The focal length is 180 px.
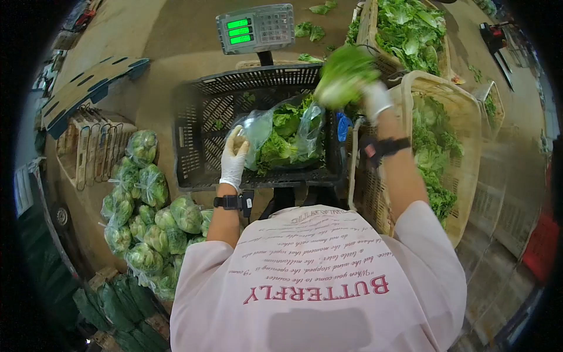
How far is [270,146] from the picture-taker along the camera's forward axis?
0.540 meters

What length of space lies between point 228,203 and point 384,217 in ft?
1.703

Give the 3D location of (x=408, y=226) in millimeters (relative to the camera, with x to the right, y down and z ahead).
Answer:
(220, 87, 272)

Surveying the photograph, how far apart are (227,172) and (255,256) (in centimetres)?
23.9

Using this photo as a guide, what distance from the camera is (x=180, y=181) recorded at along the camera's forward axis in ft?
1.895

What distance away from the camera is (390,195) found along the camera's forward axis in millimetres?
350

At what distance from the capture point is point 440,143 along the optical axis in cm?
52.2

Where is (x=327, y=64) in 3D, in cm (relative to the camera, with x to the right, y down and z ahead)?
(8.5, -26.4, 34.3)

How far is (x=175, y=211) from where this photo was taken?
1116 millimetres

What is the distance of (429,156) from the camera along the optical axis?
0.519m

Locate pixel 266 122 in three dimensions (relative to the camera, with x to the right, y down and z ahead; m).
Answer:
(-0.075, -0.177, 0.533)

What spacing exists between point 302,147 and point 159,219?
1233 millimetres

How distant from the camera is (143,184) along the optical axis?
1.091m

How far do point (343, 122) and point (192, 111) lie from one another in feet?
2.081

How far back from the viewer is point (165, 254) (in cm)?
106.6

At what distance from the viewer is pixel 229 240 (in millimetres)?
384

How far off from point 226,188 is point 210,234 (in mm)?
119
